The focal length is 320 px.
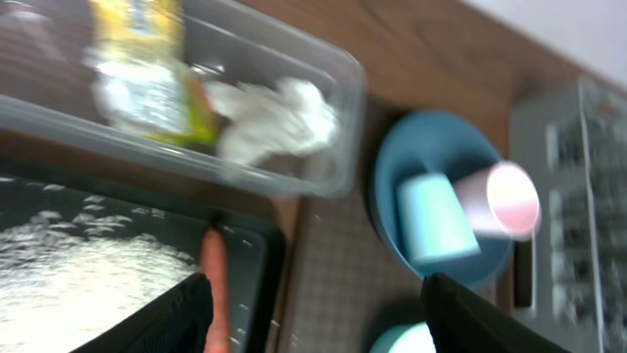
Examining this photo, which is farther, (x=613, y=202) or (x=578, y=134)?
(x=613, y=202)

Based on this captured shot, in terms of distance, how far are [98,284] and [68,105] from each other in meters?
0.156

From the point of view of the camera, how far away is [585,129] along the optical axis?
15.69 inches

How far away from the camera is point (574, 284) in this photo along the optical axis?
1.190ft

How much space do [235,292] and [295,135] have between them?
15.4 cm

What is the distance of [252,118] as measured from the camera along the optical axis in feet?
0.925

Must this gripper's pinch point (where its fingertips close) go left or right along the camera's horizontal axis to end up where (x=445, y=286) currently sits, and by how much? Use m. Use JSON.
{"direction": "right", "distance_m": 0.034}

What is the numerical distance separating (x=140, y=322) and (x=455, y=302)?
70 millimetres

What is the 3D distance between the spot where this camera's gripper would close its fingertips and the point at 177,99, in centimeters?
20.5

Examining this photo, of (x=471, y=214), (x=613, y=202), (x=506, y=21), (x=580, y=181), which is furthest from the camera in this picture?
(x=506, y=21)

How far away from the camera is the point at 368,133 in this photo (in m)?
0.392

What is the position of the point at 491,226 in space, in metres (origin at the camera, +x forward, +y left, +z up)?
(0.337, -0.186, -0.053)

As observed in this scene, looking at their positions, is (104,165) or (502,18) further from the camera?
(502,18)

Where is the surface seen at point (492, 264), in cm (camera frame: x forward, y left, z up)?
(36.9, -20.5, -10.2)

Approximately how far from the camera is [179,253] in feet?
0.922

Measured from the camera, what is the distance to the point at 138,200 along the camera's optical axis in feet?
0.910

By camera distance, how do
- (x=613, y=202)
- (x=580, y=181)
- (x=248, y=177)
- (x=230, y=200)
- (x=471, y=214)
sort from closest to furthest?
(x=248, y=177) → (x=230, y=200) → (x=471, y=214) → (x=580, y=181) → (x=613, y=202)

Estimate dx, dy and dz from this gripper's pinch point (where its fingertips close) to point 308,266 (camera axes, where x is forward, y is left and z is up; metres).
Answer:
(0.229, 0.007, -0.057)

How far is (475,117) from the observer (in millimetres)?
476

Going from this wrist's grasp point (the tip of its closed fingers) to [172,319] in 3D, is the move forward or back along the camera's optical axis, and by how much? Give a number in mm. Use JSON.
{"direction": "back", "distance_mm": 18}

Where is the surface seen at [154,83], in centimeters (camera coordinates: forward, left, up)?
(23.7, 12.2, 7.0)

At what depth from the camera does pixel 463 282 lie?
35.0 centimetres

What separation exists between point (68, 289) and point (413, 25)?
50.9 cm

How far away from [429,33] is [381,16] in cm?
8.5

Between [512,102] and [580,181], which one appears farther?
[512,102]

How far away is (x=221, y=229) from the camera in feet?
0.981

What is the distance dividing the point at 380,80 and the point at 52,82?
349 millimetres
